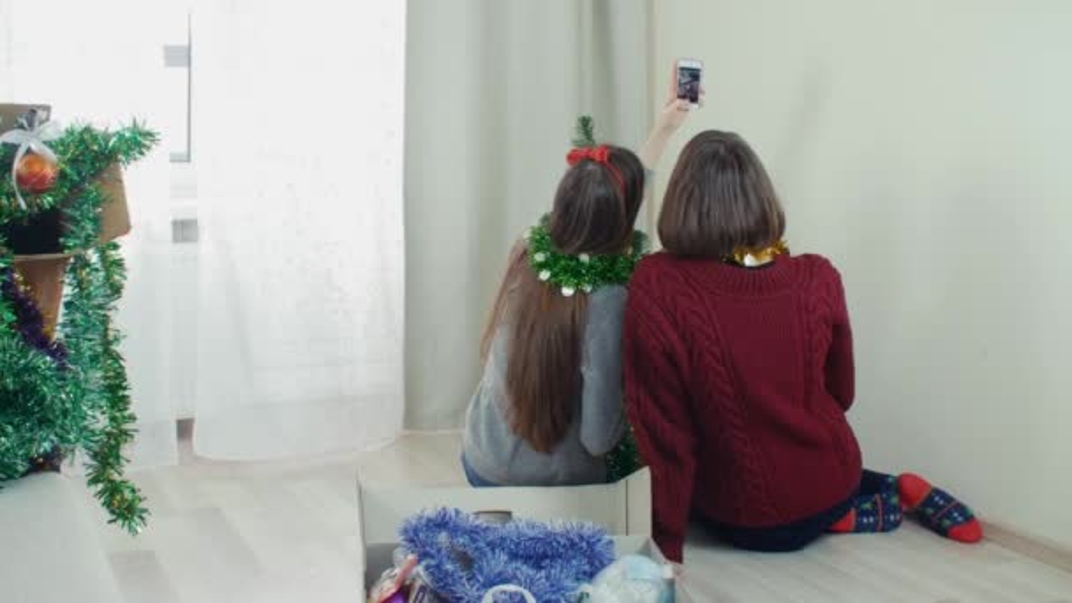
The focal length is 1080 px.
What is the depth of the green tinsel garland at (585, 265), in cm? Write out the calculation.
Edge pixels: (525, 238), (640, 258)
Physical span ~ 21.1 cm
Apparent span = sqrt((640 - 525)**2 + (258 - 238)**2) = 117 px
Distance = focal length * physical span / apparent span = 1080 * 21.1 / 117 = 194.8 cm
